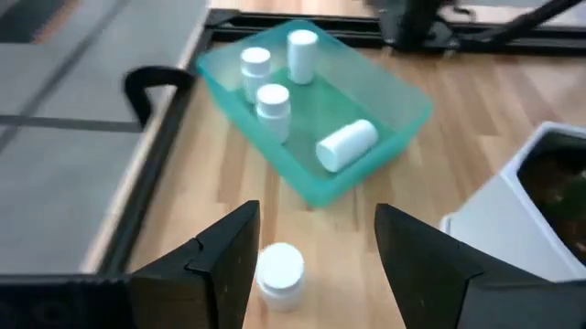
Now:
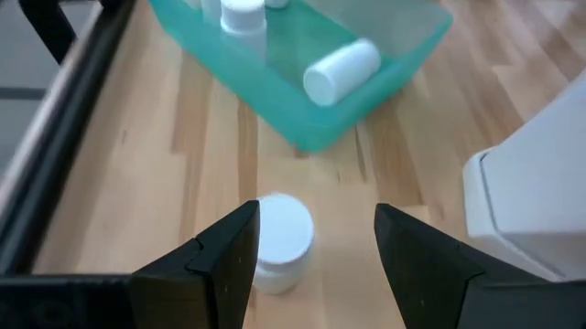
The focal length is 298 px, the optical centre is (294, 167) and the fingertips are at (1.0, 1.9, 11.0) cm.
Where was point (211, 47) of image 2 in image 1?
[248, 123]
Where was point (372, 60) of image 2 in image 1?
[370, 137]
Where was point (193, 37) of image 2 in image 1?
[237, 116]
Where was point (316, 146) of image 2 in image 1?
[321, 203]
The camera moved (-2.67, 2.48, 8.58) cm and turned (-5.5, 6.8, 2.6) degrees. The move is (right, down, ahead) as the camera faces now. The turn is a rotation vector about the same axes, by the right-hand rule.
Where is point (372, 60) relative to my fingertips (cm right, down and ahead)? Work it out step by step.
In image 1: (370, 137)
Lens distortion: small
Without the rotation = (370, 137) rotated by (5.5, -6.8, -2.6) degrees = (332, 106)
Parallax in y = 106 - 60 = 46 px
Pixels from centre = 106 - 167 = -61 px
Depth = (focal length * move down - pixels from centre * move ahead) / parallax = (298 * 2.48 - (-61) * 8.58) / 46 = (739.04 - (-523.38)) / 46 = 1262.42 / 46 = 27.4 cm
Right of the camera = (x - centre x) * depth / focal length = (372 - 294) * 27.4 / 298 = 7.2 cm
Down from the camera = (y - centre y) * depth / focal length = (60 - 167) * 27.4 / 298 = -9.8 cm
Offset = (right, down, depth) - fingertips = (7.2, -9.8, 27.4) - (1.0, 1.9, 11.0) = (6.2, -11.7, 16.4) cm
Would the fingertips close on that exact spot? no
